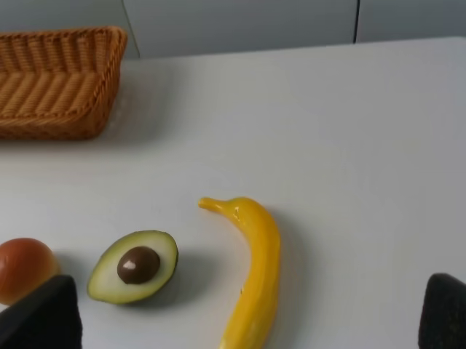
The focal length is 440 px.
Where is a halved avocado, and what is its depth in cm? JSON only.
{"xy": [138, 265], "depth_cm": 40.1}
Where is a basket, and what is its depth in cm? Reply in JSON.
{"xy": [60, 74], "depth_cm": 68.8}
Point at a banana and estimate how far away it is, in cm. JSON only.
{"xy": [251, 319], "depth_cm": 36.5}
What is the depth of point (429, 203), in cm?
47.5
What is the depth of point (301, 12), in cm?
74.3
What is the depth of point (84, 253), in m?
0.475
